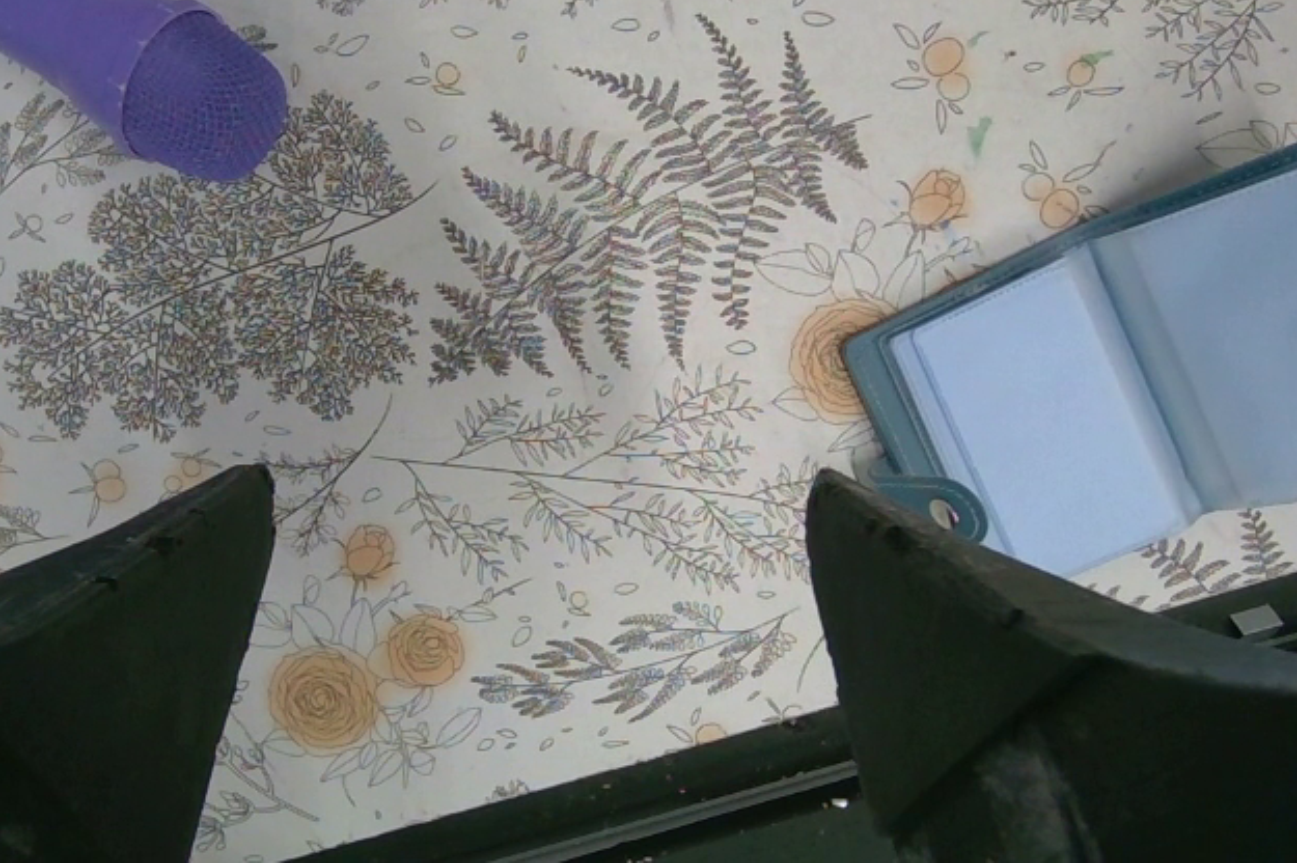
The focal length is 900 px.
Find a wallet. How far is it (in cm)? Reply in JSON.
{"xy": [1161, 374], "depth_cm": 27.2}
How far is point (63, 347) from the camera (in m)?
0.302
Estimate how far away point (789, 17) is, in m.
0.278
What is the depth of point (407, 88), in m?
0.286
